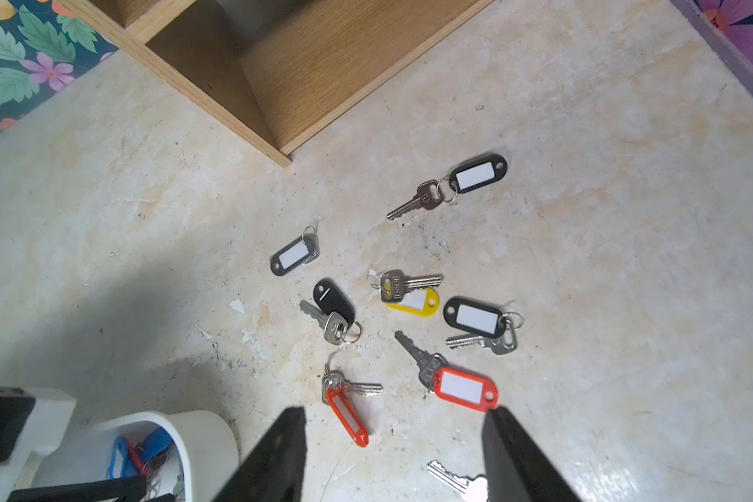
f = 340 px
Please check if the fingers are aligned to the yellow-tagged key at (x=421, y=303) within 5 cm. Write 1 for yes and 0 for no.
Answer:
0
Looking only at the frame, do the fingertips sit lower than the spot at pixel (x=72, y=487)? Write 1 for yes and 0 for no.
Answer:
0.
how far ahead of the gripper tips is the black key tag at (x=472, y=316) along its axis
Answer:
Approximately 14.9 cm.
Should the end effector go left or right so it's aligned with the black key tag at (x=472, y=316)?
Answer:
It's right for the black key tag at (x=472, y=316).
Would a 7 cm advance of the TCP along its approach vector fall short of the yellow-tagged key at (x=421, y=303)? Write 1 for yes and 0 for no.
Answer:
1
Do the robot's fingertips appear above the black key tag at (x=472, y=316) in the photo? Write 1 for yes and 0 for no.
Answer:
0.
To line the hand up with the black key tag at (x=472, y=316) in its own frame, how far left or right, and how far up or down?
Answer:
It's 7.0 cm right and 8.5 cm down in the gripper's frame.
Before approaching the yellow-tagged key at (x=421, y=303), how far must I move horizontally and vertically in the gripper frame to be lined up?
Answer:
Go 3.3 cm right and 8.6 cm down.
